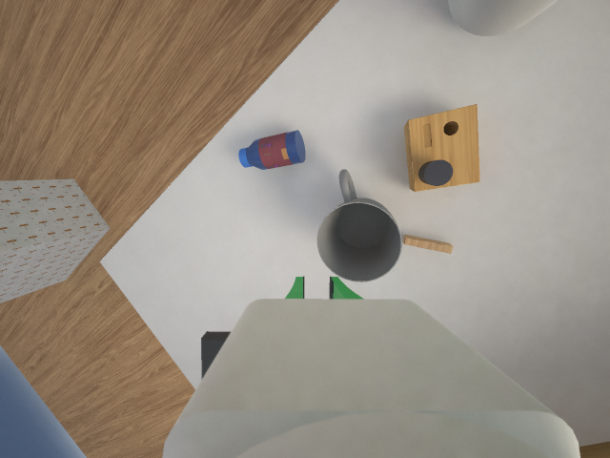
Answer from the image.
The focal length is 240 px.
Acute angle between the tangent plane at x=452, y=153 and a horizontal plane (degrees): 0°
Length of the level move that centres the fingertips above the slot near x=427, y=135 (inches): 6 in
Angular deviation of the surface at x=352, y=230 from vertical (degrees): 90°
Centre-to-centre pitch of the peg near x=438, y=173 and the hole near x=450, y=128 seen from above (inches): 2 in
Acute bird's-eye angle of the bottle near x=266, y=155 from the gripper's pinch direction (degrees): 10°
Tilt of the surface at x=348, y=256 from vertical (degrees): 5°
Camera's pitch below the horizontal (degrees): 69°
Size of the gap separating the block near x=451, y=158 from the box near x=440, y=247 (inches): 3 in
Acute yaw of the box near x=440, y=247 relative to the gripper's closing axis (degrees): 7°
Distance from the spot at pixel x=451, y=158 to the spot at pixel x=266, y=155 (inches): 10 in
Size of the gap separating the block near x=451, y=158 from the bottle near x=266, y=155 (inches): 6 in
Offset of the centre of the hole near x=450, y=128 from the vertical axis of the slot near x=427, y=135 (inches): 1 in
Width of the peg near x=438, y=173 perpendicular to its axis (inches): 1 in
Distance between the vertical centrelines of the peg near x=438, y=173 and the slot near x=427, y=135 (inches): 2 in
